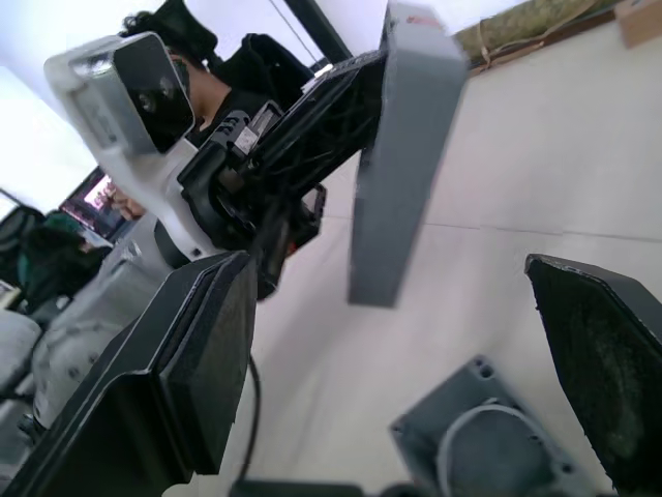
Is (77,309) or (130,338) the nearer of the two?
(130,338)

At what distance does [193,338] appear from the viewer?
6.3 centimetres

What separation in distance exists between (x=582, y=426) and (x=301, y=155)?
0.414ft

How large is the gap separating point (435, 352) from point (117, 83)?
24.6cm

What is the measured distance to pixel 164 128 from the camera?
0.17 metres

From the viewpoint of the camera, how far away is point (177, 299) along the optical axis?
2.74 inches

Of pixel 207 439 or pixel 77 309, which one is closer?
pixel 207 439

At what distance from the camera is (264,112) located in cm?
19.6

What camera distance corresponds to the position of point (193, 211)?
0.17 m

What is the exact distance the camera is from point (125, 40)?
153 mm

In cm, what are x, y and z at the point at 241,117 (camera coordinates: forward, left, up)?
(18.1, 3.8, 5.5)

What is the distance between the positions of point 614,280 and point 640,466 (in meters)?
0.03

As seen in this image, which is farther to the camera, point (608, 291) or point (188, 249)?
point (188, 249)

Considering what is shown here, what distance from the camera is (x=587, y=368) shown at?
0.249ft

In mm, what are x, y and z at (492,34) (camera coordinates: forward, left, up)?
(525, -216, 270)

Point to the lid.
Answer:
(403,156)

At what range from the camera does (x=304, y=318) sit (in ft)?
1.36

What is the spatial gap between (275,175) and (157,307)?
10.9cm
